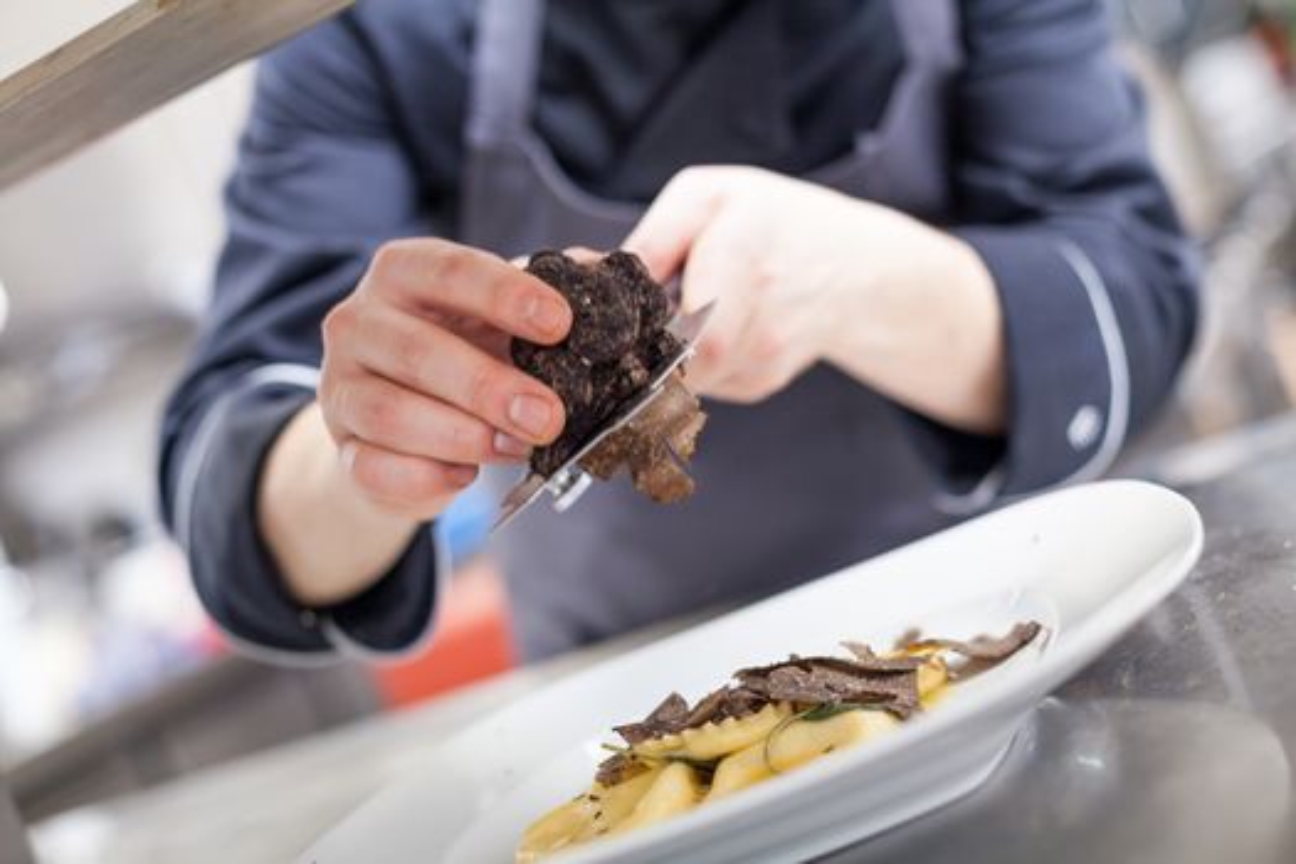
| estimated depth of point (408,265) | 86.2 centimetres. |
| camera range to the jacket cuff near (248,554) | 114.4 centimetres. |
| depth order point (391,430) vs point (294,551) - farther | Point (294,551). |
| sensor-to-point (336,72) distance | 125.5 centimetres. |
